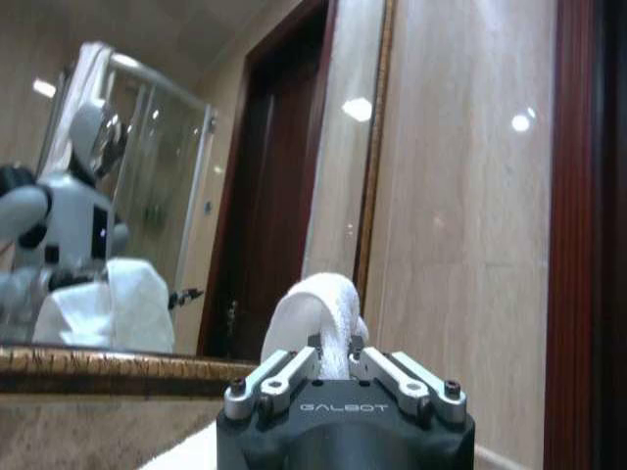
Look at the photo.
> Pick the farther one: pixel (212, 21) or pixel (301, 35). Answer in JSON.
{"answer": "pixel (212, 21)"}
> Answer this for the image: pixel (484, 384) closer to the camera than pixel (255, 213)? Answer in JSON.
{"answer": true}
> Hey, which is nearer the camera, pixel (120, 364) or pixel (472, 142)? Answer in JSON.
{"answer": "pixel (120, 364)"}
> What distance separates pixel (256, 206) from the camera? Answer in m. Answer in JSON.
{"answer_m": 1.63}
